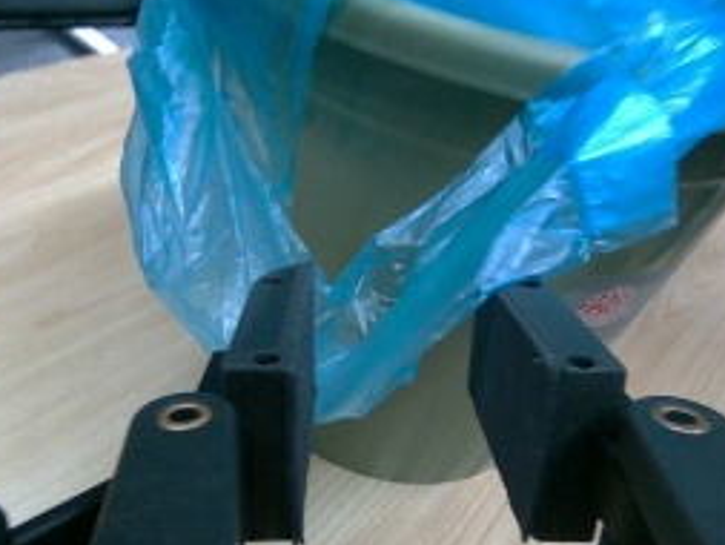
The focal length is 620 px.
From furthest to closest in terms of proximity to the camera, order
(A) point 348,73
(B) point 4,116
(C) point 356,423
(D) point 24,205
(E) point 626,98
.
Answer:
1. (B) point 4,116
2. (D) point 24,205
3. (C) point 356,423
4. (A) point 348,73
5. (E) point 626,98

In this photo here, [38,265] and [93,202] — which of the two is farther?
[93,202]

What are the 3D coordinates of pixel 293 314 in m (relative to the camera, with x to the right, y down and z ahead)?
(-0.010, 0.006, 0.090)

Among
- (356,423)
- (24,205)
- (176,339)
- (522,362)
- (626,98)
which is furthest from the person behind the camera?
(24,205)

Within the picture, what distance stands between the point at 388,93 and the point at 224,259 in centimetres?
5.8

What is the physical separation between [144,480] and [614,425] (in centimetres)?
5.4

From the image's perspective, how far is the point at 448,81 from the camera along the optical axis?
0.464 feet

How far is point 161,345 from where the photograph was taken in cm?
30.4

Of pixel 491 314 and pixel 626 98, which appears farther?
pixel 626 98

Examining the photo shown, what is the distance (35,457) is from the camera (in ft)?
0.816

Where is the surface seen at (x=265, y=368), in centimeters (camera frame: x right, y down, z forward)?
(-1.2, 1.2, 7.5)

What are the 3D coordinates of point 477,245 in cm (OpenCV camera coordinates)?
(1.9, -0.4, 10.7)

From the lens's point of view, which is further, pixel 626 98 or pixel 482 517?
pixel 482 517

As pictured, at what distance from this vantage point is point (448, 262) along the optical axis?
0.110m

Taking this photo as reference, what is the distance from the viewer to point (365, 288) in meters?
0.123

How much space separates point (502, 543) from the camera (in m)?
0.259

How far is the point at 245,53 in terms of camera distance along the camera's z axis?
0.154m

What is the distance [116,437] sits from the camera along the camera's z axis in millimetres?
262

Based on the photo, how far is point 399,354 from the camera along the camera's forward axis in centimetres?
12.3

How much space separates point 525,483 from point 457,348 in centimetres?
12.5

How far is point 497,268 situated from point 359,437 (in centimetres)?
16.6

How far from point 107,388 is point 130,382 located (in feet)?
0.034
